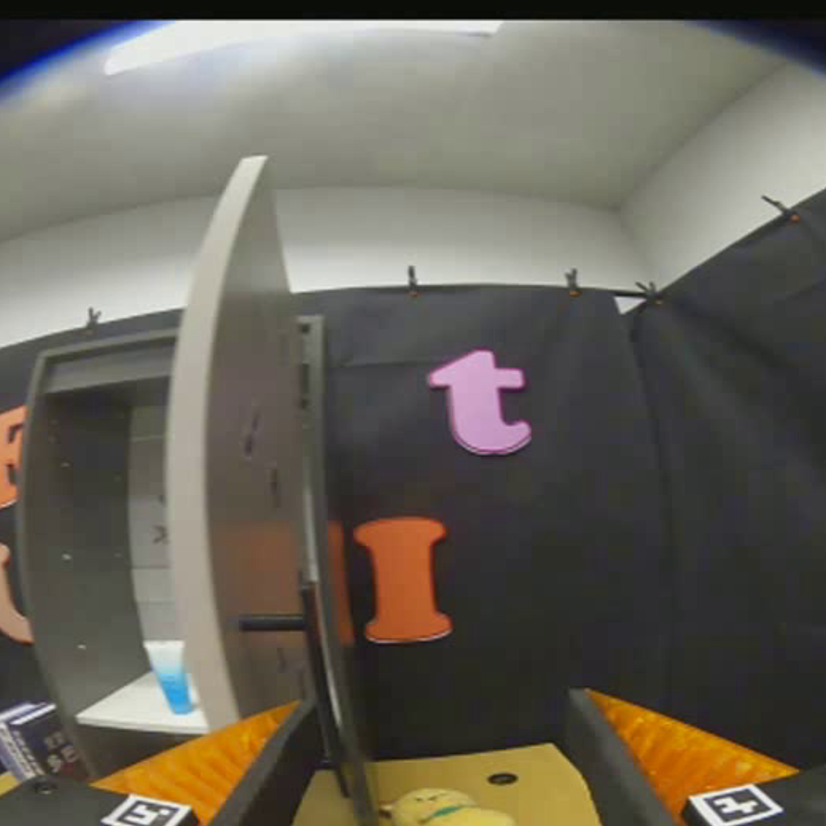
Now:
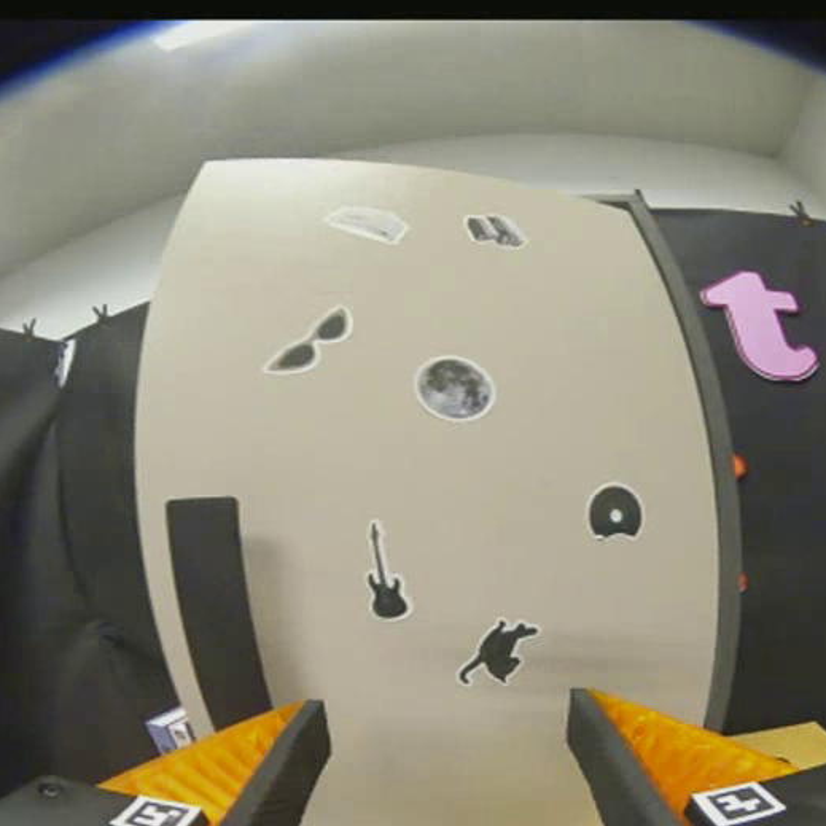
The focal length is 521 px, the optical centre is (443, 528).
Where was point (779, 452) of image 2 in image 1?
[478, 519]
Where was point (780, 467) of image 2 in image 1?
[480, 532]
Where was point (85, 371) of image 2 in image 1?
out of view
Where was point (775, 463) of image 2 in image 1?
[475, 529]
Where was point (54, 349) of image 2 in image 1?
out of view
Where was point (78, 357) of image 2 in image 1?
out of view
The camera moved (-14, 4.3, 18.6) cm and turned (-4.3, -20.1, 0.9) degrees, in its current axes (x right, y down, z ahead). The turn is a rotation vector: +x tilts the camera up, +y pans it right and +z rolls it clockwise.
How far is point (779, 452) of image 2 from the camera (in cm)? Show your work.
In image 1: (478, 519)
Lens distortion: too large to triangulate
Depth by eye ≈ 79.9 cm
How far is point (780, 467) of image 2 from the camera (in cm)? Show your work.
In image 1: (480, 532)
Lens distortion: too large to triangulate
Depth by eye ≈ 79.9 cm
